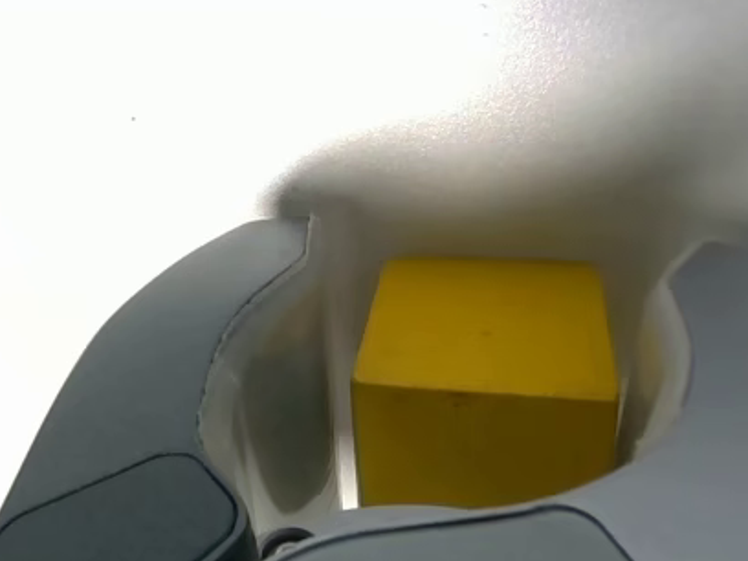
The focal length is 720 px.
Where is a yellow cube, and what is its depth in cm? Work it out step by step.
Location: (486, 376)
Opposite edges: (352, 384), (616, 384)
Span in the image = 616 − 352 = 264 px
True span ≈ 3.9 cm
Distance from the camera = focal length × true span / span in the image = 720 × 3.9 / 264 = 10.6 cm
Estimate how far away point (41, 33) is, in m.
0.133
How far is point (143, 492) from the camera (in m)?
0.072
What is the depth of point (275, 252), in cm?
10.8
